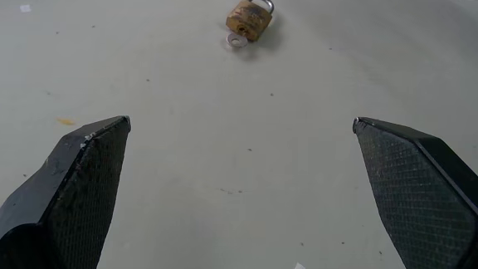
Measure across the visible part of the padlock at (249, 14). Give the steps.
Actual span: about 2.4 cm
Edges: (237, 5), (266, 27)
Span in the image = sqrt((266 - 237)^2 + (27 - 5)^2) = 36 px
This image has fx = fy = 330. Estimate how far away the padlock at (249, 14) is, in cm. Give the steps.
Distance from the camera = focal length * actual span / span in the image = 330 * 2.4 / 36 = 22.0 cm
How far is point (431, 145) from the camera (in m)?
0.07
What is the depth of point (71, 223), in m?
0.06
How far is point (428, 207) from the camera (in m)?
0.07
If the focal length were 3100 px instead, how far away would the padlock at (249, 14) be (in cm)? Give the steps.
Distance from the camera = focal length * actual span / span in the image = 3100 * 2.4 / 36 = 206.7 cm
